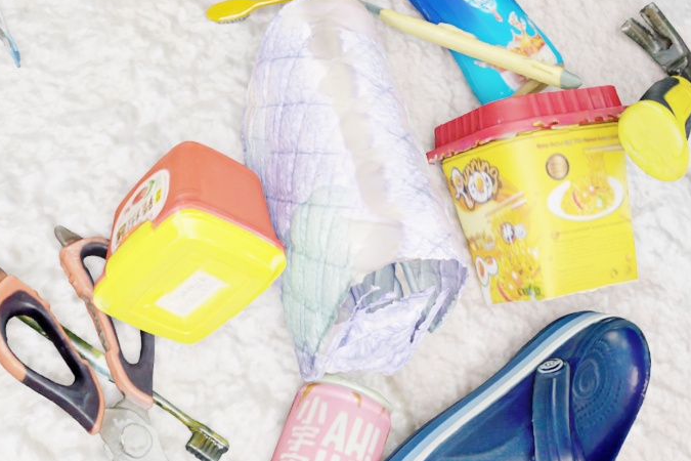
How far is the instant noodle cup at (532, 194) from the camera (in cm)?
60.8
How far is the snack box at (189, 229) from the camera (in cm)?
51.5
